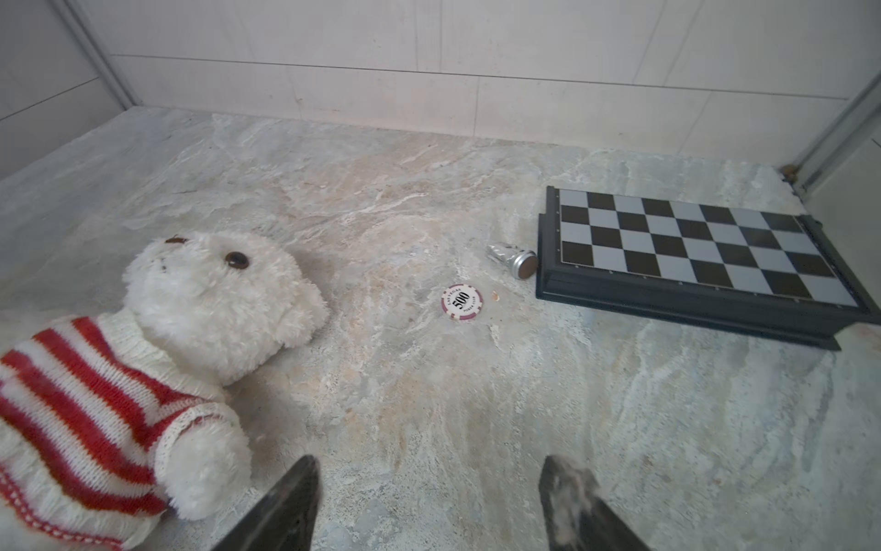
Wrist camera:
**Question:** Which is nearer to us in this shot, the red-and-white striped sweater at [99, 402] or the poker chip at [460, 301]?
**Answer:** The red-and-white striped sweater is closest.

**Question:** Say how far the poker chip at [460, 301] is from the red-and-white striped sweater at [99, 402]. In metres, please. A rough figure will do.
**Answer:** I'd say 0.26 metres.

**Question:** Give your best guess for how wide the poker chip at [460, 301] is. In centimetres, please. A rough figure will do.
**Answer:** About 4 centimetres.

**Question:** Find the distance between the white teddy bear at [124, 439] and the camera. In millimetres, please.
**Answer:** I'd say 166 millimetres.

